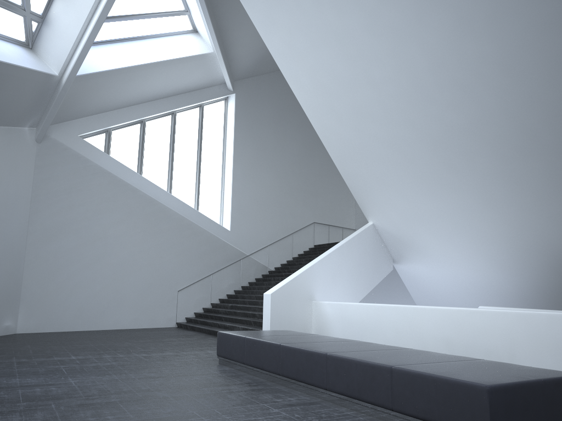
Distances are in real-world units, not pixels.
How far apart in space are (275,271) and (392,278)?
613 cm

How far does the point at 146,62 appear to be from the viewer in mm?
15525

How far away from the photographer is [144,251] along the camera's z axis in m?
16.8

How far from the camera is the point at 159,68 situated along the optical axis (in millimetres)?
16191

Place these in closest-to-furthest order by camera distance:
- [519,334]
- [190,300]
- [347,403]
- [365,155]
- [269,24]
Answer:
[347,403], [519,334], [269,24], [365,155], [190,300]

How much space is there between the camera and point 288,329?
1215 cm

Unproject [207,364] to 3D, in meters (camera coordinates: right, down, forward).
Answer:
(-1.32, 2.75, 8.71)

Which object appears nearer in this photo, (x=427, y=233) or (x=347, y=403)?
(x=347, y=403)

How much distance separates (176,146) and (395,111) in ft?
34.0

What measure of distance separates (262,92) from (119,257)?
9.97m

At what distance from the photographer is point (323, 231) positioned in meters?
23.9

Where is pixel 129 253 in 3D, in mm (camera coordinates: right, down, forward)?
(-5102, 1449, 16365)

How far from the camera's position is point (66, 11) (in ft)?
40.3

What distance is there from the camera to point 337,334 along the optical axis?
12.0 meters

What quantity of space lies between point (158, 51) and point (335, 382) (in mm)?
13464

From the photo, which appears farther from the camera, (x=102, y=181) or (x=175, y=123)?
(x=175, y=123)

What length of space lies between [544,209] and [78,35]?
11.7 m

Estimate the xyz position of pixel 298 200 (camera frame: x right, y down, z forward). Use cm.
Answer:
(84, -45, 2279)

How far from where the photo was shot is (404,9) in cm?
856

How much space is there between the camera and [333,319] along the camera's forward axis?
482 inches

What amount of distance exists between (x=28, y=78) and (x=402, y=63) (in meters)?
9.09

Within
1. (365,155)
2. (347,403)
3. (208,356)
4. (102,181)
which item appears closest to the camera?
(347,403)

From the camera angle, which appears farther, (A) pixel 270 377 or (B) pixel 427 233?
(B) pixel 427 233
